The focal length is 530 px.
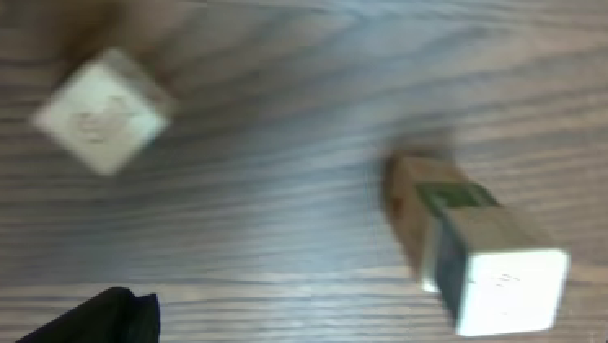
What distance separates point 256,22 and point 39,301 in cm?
15.2

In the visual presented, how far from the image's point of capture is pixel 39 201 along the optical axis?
22.6 cm

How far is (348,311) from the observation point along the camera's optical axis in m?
0.266

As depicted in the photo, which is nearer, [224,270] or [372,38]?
[372,38]

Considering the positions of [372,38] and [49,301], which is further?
[49,301]

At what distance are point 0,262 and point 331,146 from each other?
0.144 meters

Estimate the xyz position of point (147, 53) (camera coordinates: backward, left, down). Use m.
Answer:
(-0.206, 0.059, -0.045)

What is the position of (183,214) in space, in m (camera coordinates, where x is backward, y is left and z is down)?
(-0.235, 0.050, 0.018)

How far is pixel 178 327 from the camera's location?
258 millimetres

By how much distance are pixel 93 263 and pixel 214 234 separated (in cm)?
5.2

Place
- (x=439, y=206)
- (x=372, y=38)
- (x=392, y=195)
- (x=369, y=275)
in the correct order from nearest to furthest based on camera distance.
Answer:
(x=439, y=206) < (x=372, y=38) < (x=392, y=195) < (x=369, y=275)

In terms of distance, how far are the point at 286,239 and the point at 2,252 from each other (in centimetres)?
11.5

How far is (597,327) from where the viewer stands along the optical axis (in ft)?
0.956

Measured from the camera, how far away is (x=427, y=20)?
21.1 centimetres

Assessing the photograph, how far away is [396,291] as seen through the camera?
265mm

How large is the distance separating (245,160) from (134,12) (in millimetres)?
72

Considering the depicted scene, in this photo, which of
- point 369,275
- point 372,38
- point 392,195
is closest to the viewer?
point 372,38

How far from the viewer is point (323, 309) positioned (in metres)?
0.264

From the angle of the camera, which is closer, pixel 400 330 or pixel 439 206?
pixel 439 206

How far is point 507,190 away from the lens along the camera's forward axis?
248 millimetres

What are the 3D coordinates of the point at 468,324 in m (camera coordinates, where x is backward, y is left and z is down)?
(-0.159, -0.050, 0.046)

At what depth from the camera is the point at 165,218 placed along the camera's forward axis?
235mm

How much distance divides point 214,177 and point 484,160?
0.122 meters
